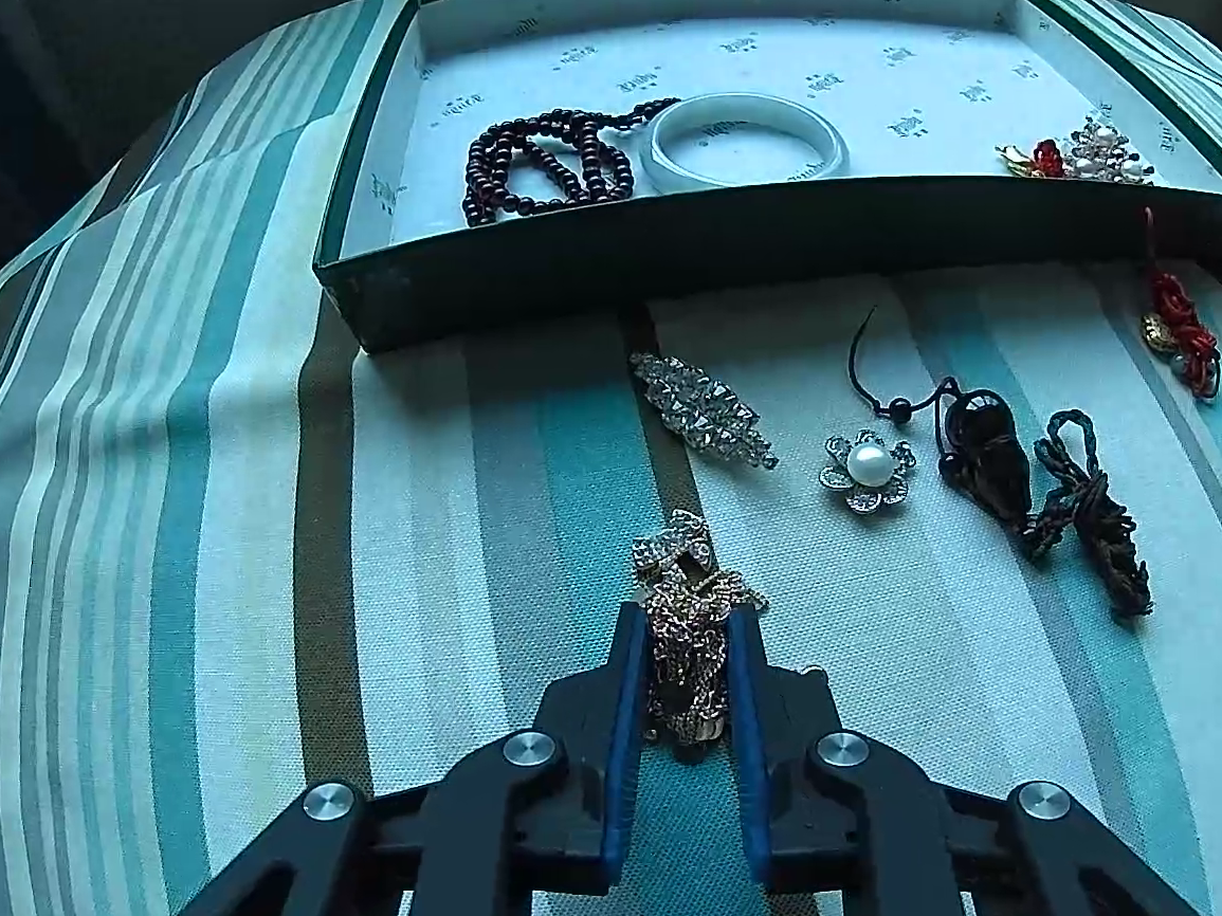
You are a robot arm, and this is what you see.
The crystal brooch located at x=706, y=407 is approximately 1.6 centimetres in width.
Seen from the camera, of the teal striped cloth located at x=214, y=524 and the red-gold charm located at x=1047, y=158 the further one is the red-gold charm.
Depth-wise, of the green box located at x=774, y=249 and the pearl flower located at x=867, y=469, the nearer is the pearl flower.
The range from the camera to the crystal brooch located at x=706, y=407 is 14.7 centimetres.
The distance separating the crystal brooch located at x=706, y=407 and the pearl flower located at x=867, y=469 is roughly 3.9 centimetres.
